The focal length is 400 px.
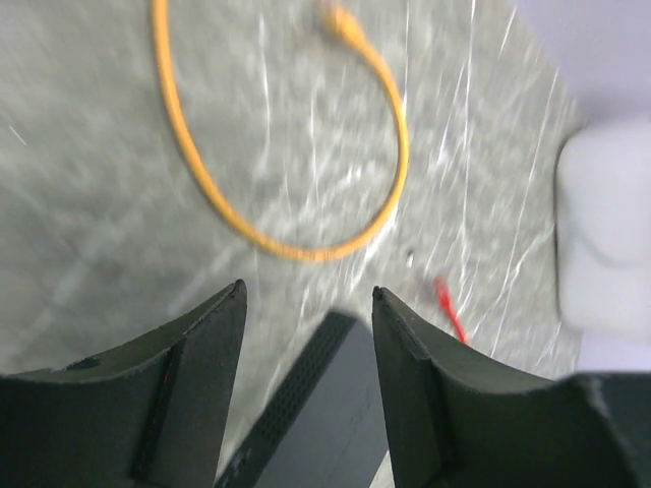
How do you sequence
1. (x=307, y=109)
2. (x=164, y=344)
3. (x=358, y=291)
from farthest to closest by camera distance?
(x=358, y=291), (x=307, y=109), (x=164, y=344)

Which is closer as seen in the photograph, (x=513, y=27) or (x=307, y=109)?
(x=307, y=109)

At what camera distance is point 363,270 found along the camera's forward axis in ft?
0.926

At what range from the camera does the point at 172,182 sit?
18.3 cm

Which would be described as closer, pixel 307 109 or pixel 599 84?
pixel 307 109

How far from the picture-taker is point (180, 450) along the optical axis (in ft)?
0.279

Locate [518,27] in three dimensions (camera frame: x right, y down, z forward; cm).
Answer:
(21.1, -23.8, 42.8)

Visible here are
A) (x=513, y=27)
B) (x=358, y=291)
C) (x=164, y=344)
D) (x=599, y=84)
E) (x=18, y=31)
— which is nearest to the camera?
(x=164, y=344)

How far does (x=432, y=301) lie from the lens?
1.153 feet

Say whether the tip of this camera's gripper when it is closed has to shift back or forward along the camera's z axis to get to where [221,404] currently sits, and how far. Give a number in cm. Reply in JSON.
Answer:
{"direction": "back", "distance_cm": 3.2}

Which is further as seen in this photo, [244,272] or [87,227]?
[244,272]

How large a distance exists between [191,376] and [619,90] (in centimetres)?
70.6

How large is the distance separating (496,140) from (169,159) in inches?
13.76

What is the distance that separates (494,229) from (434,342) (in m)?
0.374

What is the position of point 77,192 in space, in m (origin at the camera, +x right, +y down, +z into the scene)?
(-0.098, -0.022, 0.157)

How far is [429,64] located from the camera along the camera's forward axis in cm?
31.8

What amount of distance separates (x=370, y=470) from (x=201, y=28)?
0.920 ft

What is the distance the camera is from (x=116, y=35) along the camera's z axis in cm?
16.2

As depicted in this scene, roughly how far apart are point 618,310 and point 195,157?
1.920ft

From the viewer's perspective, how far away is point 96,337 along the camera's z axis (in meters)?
0.166

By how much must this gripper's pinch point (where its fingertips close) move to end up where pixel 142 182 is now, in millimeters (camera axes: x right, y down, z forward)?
(-74, -46, 25)

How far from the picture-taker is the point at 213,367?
10.8 cm

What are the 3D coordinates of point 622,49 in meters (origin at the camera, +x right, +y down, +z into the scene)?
(0.359, -0.238, 0.476)

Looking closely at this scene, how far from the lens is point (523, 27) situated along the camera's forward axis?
437 mm

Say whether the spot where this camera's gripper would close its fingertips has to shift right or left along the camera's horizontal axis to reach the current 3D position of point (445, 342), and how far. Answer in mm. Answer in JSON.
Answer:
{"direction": "right", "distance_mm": 34}

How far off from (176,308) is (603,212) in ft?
1.759

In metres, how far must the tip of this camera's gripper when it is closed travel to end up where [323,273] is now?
0.106
